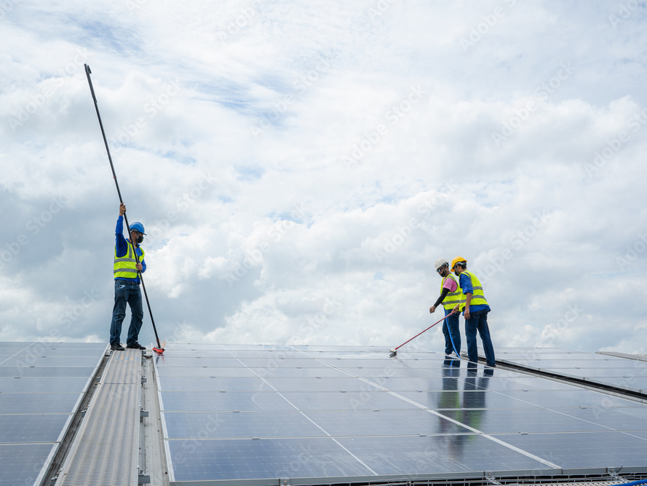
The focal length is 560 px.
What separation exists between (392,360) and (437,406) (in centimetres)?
473

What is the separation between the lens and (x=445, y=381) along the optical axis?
863 centimetres

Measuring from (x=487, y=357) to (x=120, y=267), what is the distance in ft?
25.6

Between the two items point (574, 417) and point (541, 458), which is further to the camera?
point (574, 417)

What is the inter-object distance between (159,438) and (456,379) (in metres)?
5.34

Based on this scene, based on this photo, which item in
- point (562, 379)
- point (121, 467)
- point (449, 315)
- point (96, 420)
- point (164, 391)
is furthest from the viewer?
point (449, 315)

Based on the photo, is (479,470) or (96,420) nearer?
(479,470)

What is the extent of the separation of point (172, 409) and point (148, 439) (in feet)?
2.68

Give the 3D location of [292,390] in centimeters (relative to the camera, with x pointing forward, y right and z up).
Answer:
(730, -40, -194)

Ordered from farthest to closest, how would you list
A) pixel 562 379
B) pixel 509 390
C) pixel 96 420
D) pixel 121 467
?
pixel 562 379 → pixel 509 390 → pixel 96 420 → pixel 121 467

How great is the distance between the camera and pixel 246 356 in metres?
11.1

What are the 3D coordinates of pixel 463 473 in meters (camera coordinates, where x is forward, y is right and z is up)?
(4.32, 1.09, -1.80)

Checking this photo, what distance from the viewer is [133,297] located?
1159 centimetres

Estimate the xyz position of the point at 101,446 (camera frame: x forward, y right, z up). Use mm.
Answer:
(4743, -1880, -1724)

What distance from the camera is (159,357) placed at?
10136 millimetres

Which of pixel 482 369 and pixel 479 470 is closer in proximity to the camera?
pixel 479 470

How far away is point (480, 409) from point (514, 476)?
7.23 feet

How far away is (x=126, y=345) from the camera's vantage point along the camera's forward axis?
1134cm

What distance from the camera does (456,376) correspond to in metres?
9.25

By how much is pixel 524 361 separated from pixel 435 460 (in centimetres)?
831

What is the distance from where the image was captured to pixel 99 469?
4.24 metres

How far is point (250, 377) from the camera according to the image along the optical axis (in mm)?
8334

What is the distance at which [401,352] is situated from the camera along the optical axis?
12.9 meters
